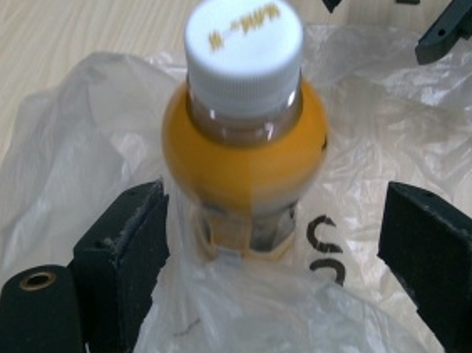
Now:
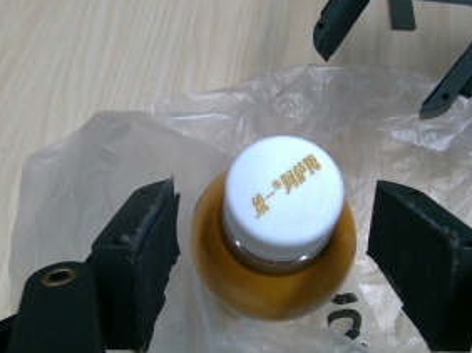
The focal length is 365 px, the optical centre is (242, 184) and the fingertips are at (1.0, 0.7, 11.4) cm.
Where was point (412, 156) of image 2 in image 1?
[408, 119]
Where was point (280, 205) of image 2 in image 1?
[235, 40]
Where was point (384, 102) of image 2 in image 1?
[380, 59]
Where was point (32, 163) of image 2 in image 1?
[28, 103]
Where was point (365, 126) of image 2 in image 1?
[360, 78]
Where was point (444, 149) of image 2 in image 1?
[438, 104]
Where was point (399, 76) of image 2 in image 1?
[397, 34]
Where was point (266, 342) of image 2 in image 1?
[244, 275]
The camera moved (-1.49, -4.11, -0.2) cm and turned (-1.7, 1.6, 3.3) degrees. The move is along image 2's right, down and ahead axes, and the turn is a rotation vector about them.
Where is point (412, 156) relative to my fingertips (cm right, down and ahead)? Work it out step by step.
Same point in image 1: (408, 119)
Lens distortion: small
With the camera's turn undone = (408, 119) rotated by (1.7, -1.6, -3.3) degrees = (393, 99)
Disparity in y = 99 − 156 = -57 px
Pixels from centre = 99 − 184 = -85 px
Depth = (focal length × move down − pixels from centre × move ahead) ÷ disparity = (365 × (-4.11) − (-85) × (-0.2)) ÷ (-57) = (-1500.15 − 17) ÷ (-57) = -1517.15 ÷ (-57) = 26.6 cm
Right of the camera = (x − centre x) × depth ÷ focal length = (412 − 242) × 26.6 ÷ 365 = 12.4 cm
Down from the camera = (y − centre y) × depth ÷ focal length = (156 − 184) × 26.6 ÷ 365 = -2.0 cm
From the fingertips = (right, down, depth) − fingertips = (12.4, -2.0, 26.6) − (1.0, 0.7, 11.4) = (11.4, -2.7, 15.2) cm
Between the fingers? no
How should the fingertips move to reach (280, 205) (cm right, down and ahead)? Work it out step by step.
Same point in image 1: (235, 40)
Lens distortion: small
With the camera's turn undone = (235, 40) rotated by (1.7, -1.6, -3.3) degrees = (216, 28)
Disparity in y = 28 − 205 = -177 px
Pixels from centre = 28 − 184 = -156 px
Depth = (focal length × move down − pixels from centre × move ahead) ÷ disparity = (365 × (-4.11) − (-156) × (-0.2)) ÷ (-177) = (-1500.15 − 31.2) ÷ (-177) = -1531.35 ÷ (-177) = 8.7 cm
Right of the camera = (x − centre x) × depth ÷ focal length = (280 − 242) × 8.7 ÷ 365 = 0.9 cm
Down from the camera = (y − centre y) × depth ÷ focal length = (205 − 184) × 8.7 ÷ 365 = 0.5 cm
From the fingertips = (right, down, depth) − fingertips = (0.9, 0.5, 8.7) − (1.0, 0.7, 11.4) = (-0.1, -0.2, -2.7) cm
Between the fingers? maybe
